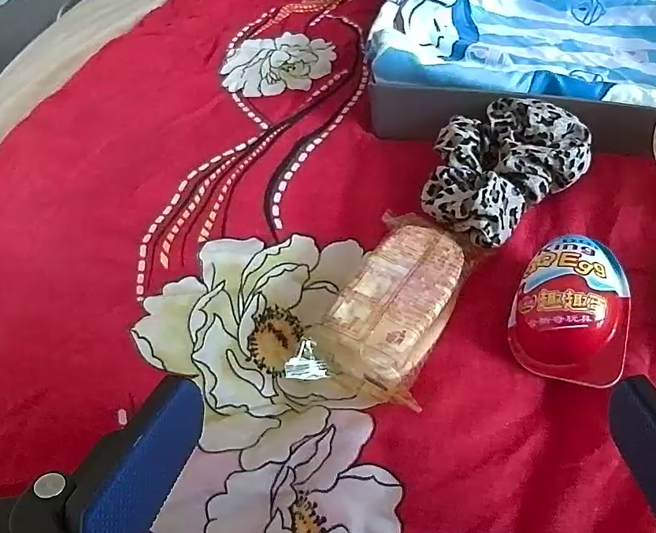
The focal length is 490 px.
The blue striped cloth seen at (566, 21) sits 37.7 cm from the camera.
Measured from the camera, the wrapped snack cake seen at (394, 309) is 18.8 cm away.
The depth of the red toy egg seen at (568, 305) is 16.8 cm.
Seen from the camera, the leopard scrunchie seen at (504, 164) lies at a depth of 22.4 cm.
The camera is separated from the spot at (187, 2) by 43.0 cm.
